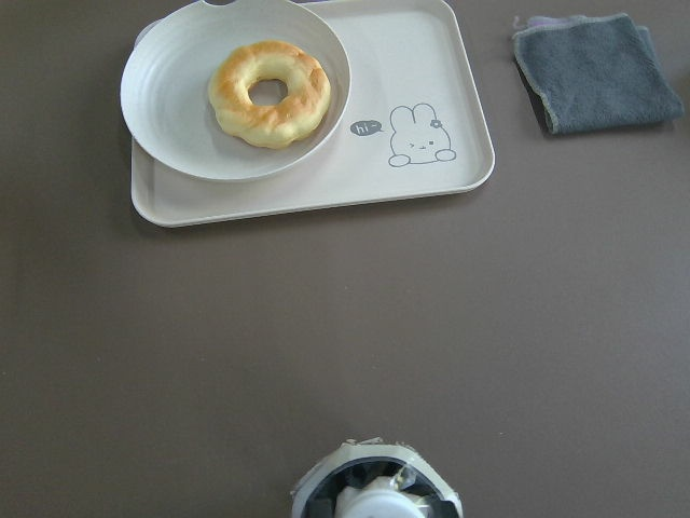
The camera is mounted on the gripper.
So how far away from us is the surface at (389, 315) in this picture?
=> About 39.1 cm
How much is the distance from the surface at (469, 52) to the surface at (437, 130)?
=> About 9.8 cm
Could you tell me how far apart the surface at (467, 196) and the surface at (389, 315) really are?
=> About 12.5 cm
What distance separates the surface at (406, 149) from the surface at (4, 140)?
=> About 35.8 cm
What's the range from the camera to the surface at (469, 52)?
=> About 48.4 cm
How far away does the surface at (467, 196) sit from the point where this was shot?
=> About 42.8 cm
